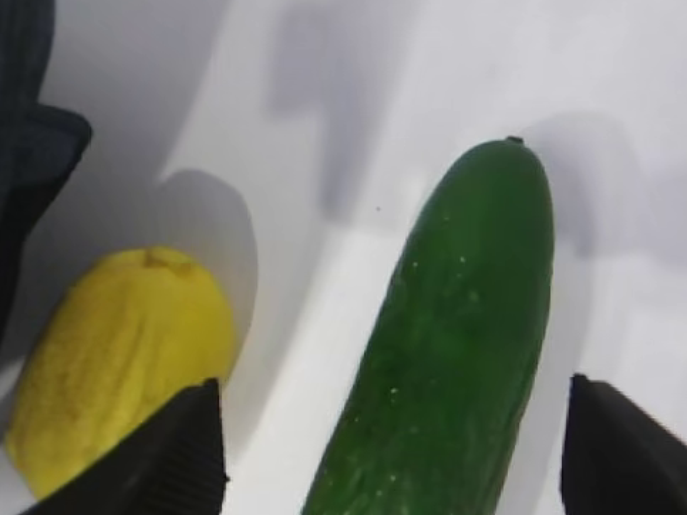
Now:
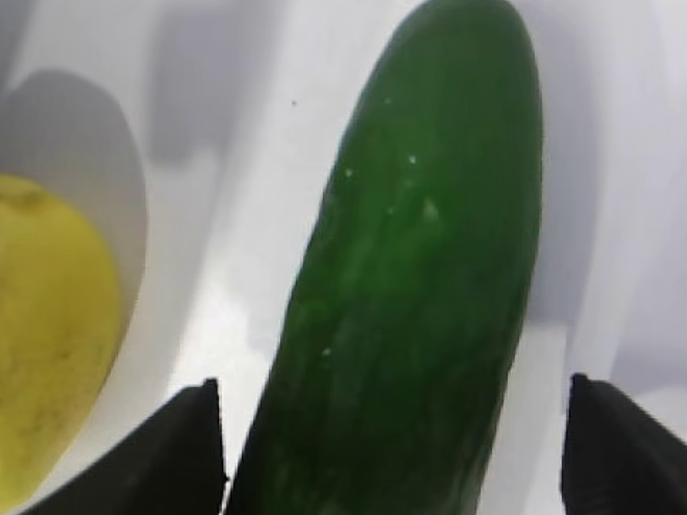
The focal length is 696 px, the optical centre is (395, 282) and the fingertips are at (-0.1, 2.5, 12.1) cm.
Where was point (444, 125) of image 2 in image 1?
[485, 237]
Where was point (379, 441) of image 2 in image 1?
[429, 453]
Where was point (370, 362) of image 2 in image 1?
[426, 399]
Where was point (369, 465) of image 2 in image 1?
[421, 469]
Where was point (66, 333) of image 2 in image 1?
[198, 368]
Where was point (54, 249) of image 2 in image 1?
[199, 304]
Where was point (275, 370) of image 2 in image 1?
[352, 399]
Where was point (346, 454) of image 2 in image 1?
[405, 460]
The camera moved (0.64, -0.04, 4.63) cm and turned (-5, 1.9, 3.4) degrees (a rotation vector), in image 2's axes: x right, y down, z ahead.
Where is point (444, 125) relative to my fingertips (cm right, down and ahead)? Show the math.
Match in image 1: (485, 237)
Lens distortion: small
Without the rotation = (485, 237) rotated by (5, -1.9, -3.4) degrees = (458, 171)
Shift in y = 171 − 125 = 46 px
Pixels from centre = 171 − 282 = -111 px
Depth = (focal length × move down − pixels from centre × move ahead) / shift = (696 × (-0.04) − (-111) × 4.63) / 46 = (-27.84 − (-513.93)) / 46 = 486.09 / 46 = 10.6 cm
Right of the camera = (x − centre x) × depth / focal length = (444 − 395) × 10.6 / 696 = 0.7 cm
Down from the camera = (y − centre y) × depth / focal length = (125 − 282) × 10.6 / 696 = -2.4 cm
Offset = (right, down, depth) − fingertips = (0.7, -2.4, 10.6) − (-0.1, 2.5, 12.1) = (0.8, -4.9, -1.5) cm
Between the fingers? no
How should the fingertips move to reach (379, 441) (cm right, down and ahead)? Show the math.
Match in image 1: (429, 453)
Lens distortion: small
Without the rotation = (429, 453) rotated by (5, -1.9, -3.4) degrees = (414, 388)
Shift in y = 388 − 441 = -53 px
Pixels from centre = 388 − 282 = 106 px
Depth = (focal length × move down − pixels from centre × move ahead) / shift = (696 × (-0.04) − 106 × 4.63) / (-53) = (-27.84 − 490.78) / (-53) = -518.62 / (-53) = 9.8 cm
Right of the camera = (x − centre x) × depth / focal length = (379 − 395) × 9.8 / 696 = -0.2 cm
Down from the camera = (y − centre y) × depth / focal length = (441 − 282) × 9.8 / 696 = 2.2 cm
Offset = (right, down, depth) − fingertips = (-0.2, 2.2, 9.8) − (-0.1, 2.5, 12.1) = (-0.1, -0.3, -2.3) cm
Between the fingers? maybe
